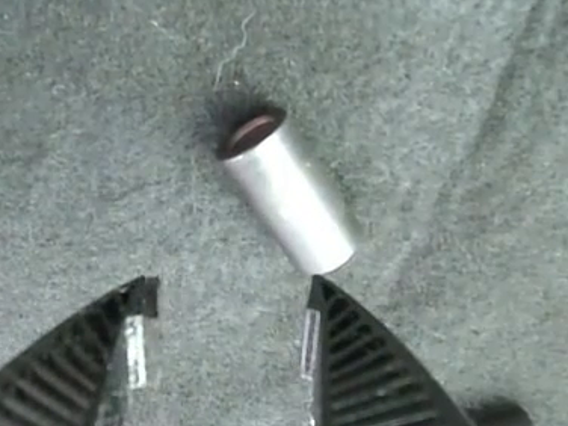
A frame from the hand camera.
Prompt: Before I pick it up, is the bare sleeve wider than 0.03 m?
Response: No

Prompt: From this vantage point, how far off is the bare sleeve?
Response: 0.146 m

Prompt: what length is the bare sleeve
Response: 0.039 m

